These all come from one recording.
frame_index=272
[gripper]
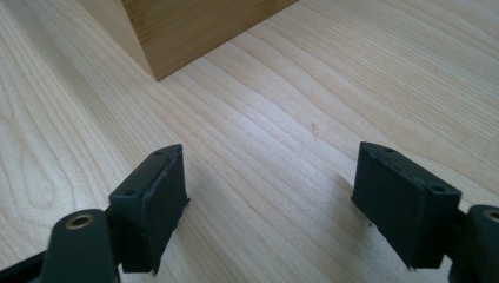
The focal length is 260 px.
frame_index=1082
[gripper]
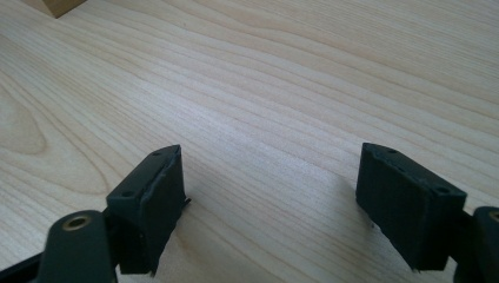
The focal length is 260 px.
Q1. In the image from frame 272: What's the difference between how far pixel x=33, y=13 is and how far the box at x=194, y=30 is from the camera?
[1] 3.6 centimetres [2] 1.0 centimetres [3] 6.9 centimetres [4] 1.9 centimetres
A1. [1]

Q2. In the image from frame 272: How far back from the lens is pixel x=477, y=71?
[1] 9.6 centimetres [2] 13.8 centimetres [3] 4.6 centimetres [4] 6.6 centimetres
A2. [2]

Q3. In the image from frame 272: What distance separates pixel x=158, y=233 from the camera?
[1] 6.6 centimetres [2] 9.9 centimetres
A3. [1]

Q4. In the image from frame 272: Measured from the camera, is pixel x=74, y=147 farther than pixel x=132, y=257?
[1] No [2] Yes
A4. [2]

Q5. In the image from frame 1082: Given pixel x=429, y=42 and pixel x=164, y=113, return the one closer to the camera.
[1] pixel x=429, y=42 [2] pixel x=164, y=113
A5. [2]

